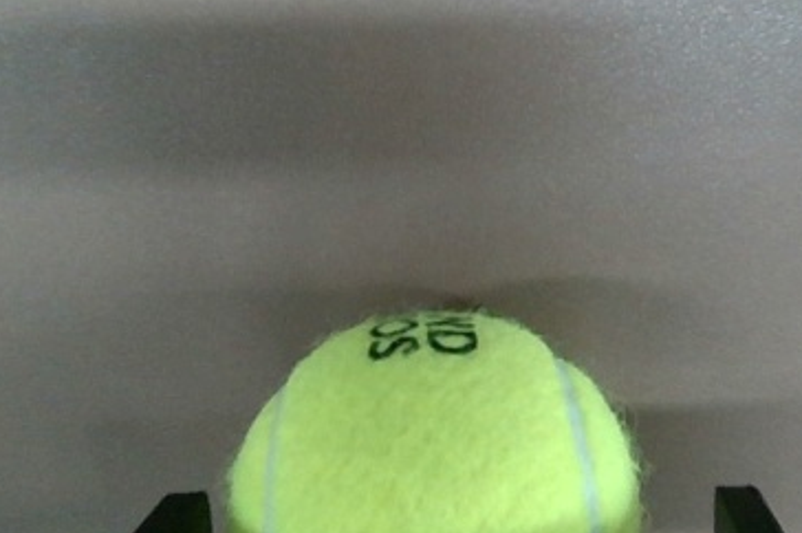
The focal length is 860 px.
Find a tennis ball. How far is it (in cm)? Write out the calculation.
Location: (435, 512)
Opposite edges: (230, 515), (640, 515)
Span in the image = 640 - 230 = 410 px
True span ≈ 6.1 cm
Distance from the camera = focal length × true span / span in the image = 860 × 6.1 / 410 = 12.8 cm
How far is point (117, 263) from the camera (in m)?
0.17
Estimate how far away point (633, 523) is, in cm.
13.2
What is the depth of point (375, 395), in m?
0.13
